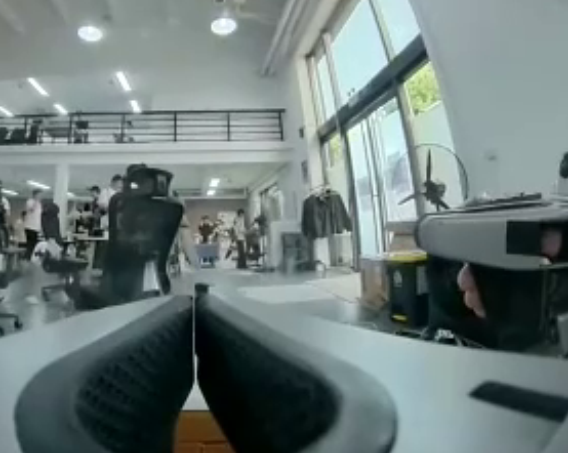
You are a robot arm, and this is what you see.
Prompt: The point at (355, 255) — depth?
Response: Along the camera's viewing axis, the point at (355, 255) is 19.2 feet out.

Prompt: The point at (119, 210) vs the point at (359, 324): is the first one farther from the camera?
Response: No

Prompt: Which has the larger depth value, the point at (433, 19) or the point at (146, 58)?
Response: Given the point at (433, 19) and the point at (146, 58), the farther one from the lens is the point at (146, 58).

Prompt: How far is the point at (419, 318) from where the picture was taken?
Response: The photo places the point at (419, 318) at a depth of 8.6 feet.

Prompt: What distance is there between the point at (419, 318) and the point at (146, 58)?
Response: A straight line from the point at (419, 318) to the point at (146, 58) would be 23.7 feet long.

